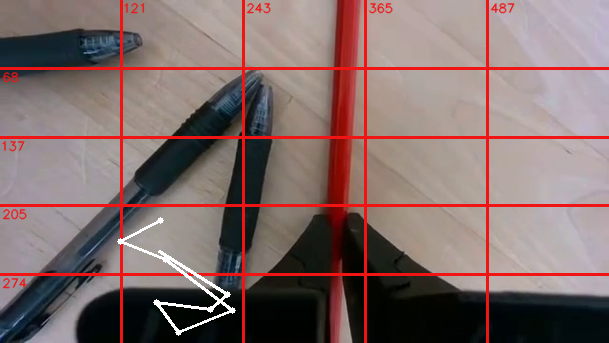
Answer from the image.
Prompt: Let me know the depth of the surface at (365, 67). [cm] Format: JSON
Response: {"answer_cm": 8.5}

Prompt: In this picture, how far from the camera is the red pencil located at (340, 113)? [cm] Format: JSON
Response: {"answer_cm": 8.6}

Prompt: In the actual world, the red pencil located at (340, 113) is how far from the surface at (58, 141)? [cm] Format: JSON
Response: {"answer_cm": 7.8}

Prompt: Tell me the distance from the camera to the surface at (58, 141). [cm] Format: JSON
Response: {"answer_cm": 8.4}

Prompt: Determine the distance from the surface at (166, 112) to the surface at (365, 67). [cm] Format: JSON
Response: {"answer_cm": 5.6}

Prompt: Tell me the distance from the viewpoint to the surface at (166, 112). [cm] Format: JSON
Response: {"answer_cm": 8.4}

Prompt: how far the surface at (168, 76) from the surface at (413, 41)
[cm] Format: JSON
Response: {"answer_cm": 6.7}

